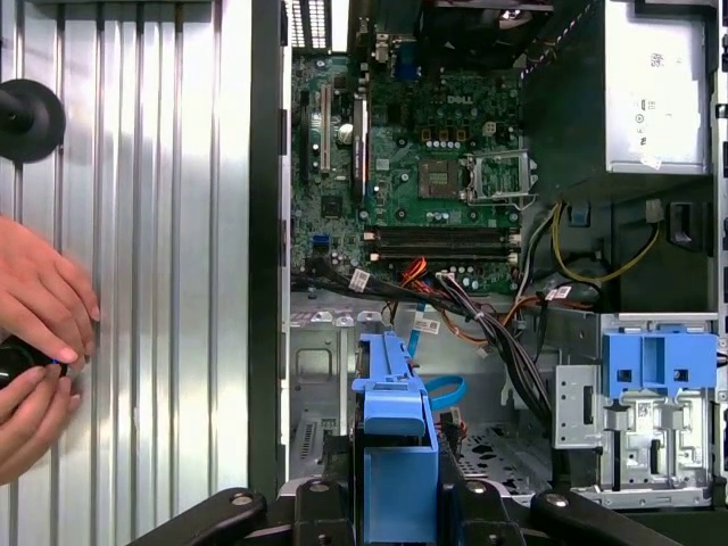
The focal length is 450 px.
Give a pixel on any cage, and its distance along the optical axis in mm. If something is missing from the image, reply missing.
<319, 375>, 470 millimetres
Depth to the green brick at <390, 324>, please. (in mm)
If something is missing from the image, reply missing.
missing
